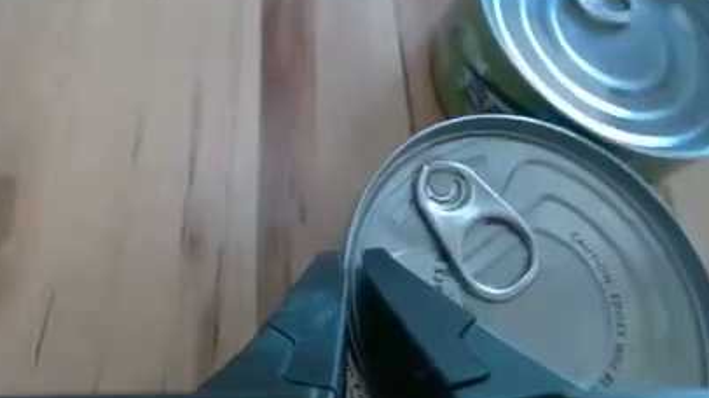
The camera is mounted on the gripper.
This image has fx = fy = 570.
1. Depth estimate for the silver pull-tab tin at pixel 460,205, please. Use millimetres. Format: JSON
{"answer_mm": 122}
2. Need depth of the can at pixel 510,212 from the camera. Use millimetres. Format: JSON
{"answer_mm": 123}
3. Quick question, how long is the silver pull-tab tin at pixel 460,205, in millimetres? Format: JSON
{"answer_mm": 32}
